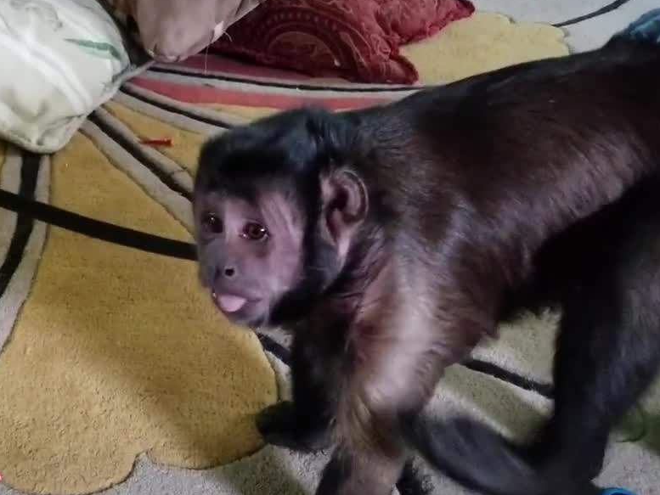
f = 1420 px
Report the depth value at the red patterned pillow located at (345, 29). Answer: about 181.5 centimetres
